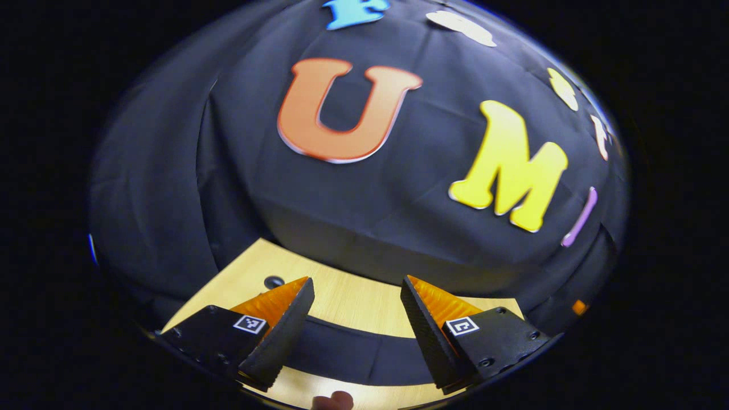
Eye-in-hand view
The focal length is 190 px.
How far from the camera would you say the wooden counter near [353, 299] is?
0.445 m.

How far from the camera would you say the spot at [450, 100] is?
0.295 m.

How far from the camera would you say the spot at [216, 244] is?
0.523 m.

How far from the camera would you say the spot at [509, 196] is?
0.350 m.

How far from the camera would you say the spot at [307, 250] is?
0.510 m.

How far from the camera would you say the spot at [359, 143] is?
0.363 m.

